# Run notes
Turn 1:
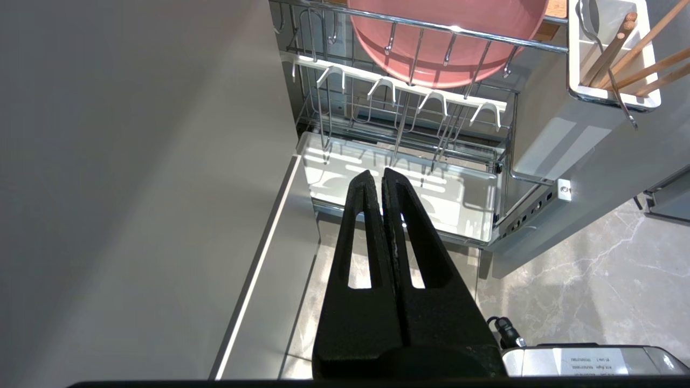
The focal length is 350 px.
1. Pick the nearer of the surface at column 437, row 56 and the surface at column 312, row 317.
The surface at column 437, row 56 is the nearer one.
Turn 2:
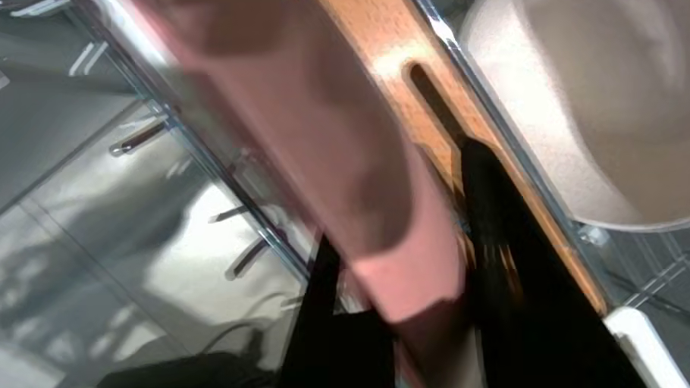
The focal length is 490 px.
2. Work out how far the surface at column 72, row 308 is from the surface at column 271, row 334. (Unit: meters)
Straight line: 0.316m.
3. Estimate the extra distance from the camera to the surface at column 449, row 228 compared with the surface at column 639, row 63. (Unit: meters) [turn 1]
0.342m farther.
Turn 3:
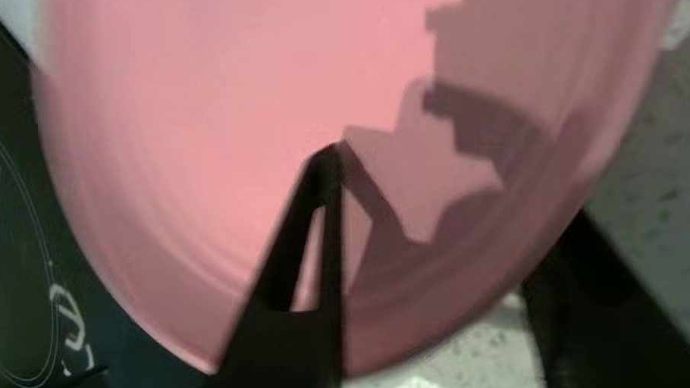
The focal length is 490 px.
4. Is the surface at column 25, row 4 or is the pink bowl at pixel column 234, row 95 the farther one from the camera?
The surface at column 25, row 4 is deeper.
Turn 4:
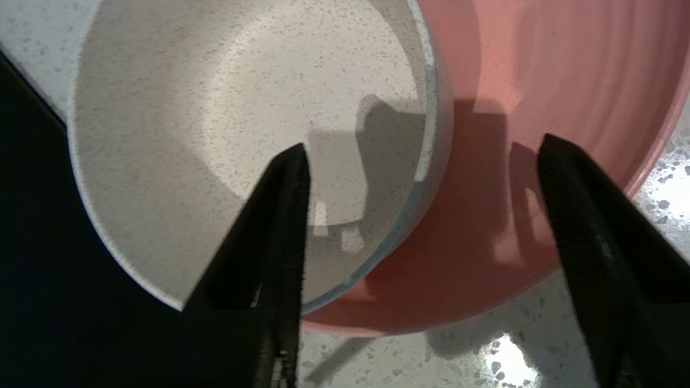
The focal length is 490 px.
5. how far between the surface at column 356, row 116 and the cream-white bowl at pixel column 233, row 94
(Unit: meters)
My estimate is 0.051m.
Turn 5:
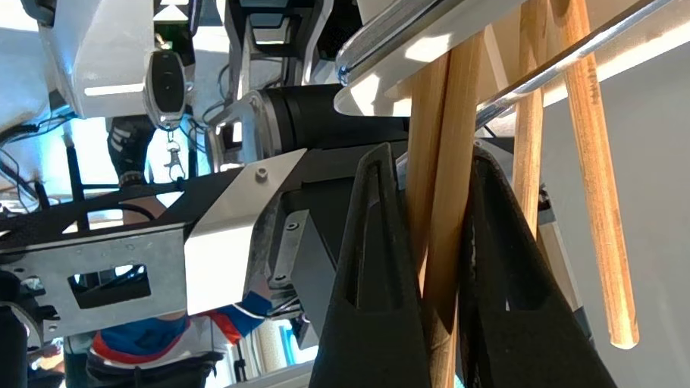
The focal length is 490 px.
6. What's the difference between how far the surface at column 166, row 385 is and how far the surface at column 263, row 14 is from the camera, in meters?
I'd say 0.733m.
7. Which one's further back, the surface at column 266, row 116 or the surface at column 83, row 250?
I'd go with the surface at column 266, row 116.
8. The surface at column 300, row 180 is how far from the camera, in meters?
It's 0.404m away.
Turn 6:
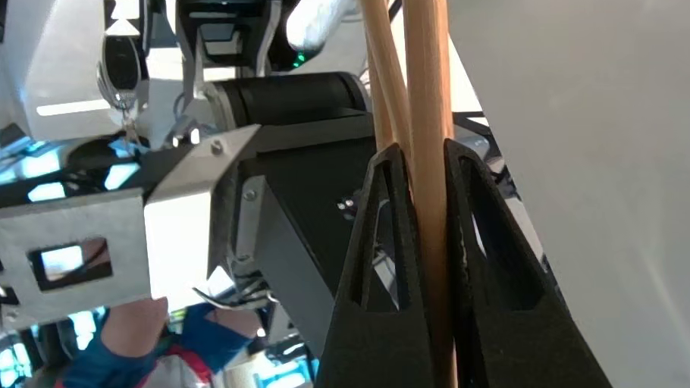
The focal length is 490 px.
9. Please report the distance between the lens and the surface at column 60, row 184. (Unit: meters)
About 0.362m from the camera.
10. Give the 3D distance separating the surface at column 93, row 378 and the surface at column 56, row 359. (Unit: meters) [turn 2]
Roughly 0.064m.
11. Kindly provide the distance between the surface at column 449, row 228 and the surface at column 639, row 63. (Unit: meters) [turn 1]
They're about 0.395m apart.
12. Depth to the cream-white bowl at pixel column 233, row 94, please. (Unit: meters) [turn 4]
About 0.193m.
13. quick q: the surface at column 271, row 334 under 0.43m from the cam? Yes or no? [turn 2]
No
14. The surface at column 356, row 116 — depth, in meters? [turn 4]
I'd say 0.176m.
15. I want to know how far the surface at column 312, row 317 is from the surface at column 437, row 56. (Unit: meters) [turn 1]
Roughly 0.703m.
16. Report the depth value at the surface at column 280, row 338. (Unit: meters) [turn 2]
Close to 0.852m.
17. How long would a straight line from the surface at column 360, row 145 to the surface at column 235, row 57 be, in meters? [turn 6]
~0.351m
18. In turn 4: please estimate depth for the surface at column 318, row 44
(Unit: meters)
Around 0.179m.
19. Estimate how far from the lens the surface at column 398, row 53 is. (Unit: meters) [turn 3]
Roughly 0.130m.
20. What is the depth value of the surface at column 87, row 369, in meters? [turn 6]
Roughly 1.189m from the viewpoint.
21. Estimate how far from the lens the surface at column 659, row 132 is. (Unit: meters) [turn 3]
Roughly 0.104m from the viewpoint.
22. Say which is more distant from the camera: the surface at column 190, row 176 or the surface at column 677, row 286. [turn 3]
That would be the surface at column 190, row 176.
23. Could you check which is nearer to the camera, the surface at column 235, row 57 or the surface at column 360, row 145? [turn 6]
It's the surface at column 360, row 145.
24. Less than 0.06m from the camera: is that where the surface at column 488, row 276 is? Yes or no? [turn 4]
No
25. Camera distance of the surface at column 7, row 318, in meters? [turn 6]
Looks like 0.408m.
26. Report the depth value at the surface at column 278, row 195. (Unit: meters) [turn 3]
Estimated at 0.157m.
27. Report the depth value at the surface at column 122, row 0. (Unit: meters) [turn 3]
It's about 0.186m away.
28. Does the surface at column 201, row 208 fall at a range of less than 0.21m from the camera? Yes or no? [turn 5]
No
